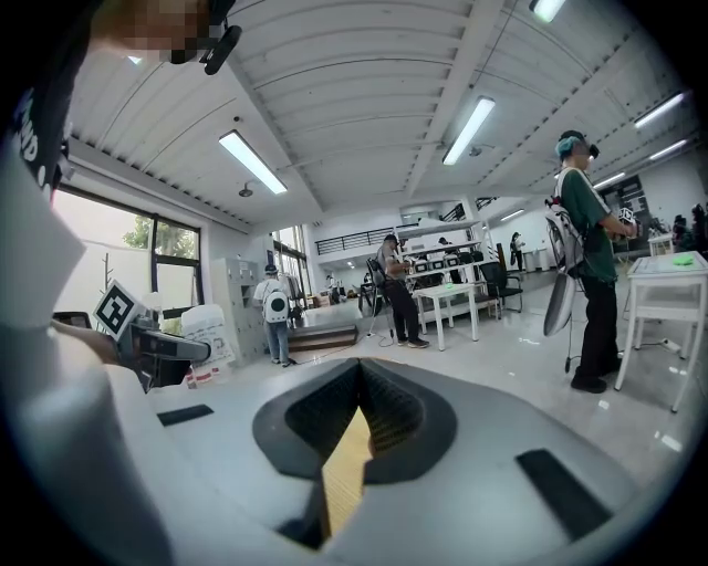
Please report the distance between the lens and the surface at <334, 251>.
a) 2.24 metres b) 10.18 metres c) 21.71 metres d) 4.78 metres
d
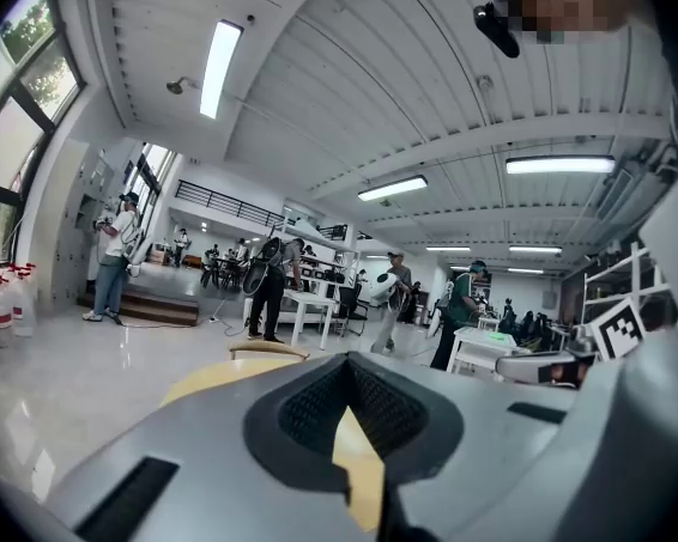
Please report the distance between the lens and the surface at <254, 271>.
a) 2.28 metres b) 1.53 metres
a
